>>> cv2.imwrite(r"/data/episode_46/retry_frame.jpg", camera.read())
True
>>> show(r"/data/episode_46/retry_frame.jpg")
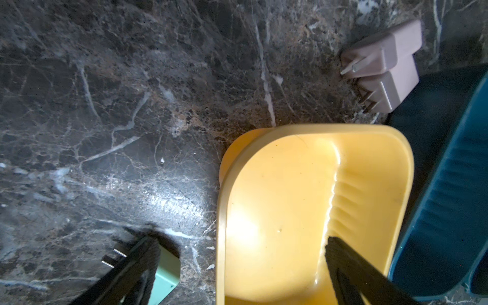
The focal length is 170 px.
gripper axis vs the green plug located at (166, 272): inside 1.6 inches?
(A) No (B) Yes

(A)

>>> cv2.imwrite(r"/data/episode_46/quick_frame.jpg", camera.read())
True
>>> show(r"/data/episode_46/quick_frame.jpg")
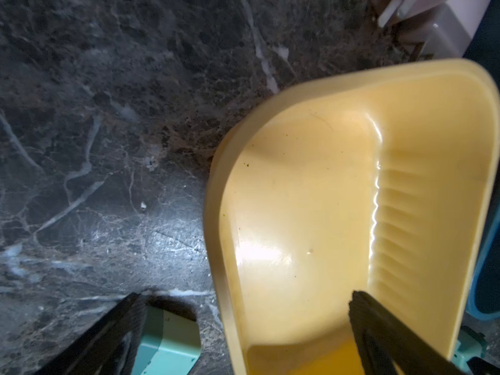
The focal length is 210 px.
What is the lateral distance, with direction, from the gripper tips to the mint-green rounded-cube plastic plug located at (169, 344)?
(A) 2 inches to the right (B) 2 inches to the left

(B)

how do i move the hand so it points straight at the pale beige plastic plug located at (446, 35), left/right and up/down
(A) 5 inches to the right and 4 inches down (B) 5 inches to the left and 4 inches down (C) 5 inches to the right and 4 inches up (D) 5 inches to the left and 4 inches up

(C)

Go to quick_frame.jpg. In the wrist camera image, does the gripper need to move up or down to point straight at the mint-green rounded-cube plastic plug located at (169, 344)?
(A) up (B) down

(B)

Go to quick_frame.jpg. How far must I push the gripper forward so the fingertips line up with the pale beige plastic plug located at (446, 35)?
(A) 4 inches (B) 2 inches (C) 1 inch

(A)

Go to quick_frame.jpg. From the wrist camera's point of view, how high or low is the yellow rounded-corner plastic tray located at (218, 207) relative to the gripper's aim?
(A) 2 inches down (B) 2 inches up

(B)

